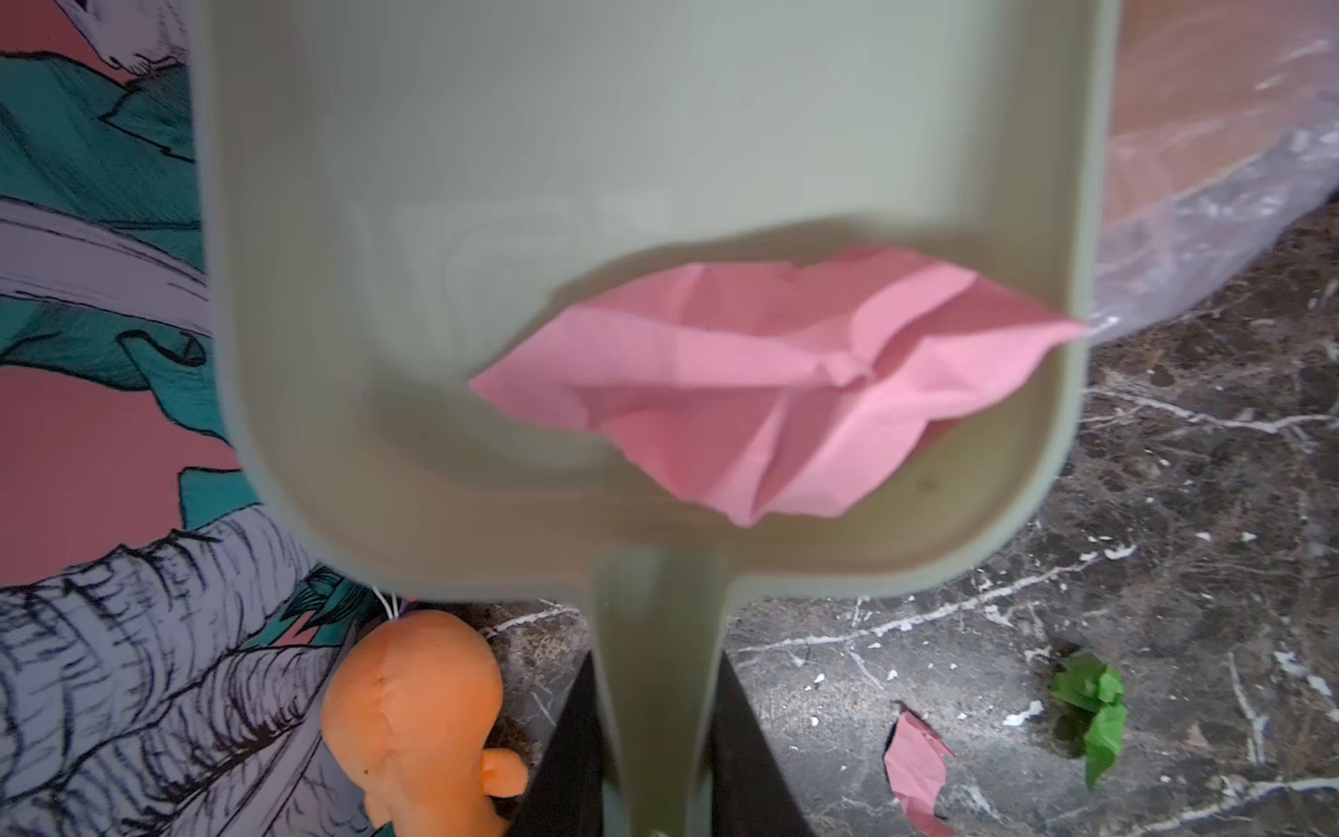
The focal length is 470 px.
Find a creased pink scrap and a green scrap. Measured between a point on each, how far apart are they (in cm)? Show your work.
Creased pink scrap: pixel (913, 759), depth ≈ 35.4 cm
Green scrap: pixel (1090, 687), depth ≈ 32.5 cm
Gap across the image ≈ 12.6 cm
Depth gap = 35.4 − 32.5 = 2.9 cm
Total distance = √(gap across the image² + depth gap²) = √(12.6² + 2.9²) = 12.9 cm
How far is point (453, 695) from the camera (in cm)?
33.7
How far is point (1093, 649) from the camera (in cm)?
35.0
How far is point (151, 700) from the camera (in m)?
0.26
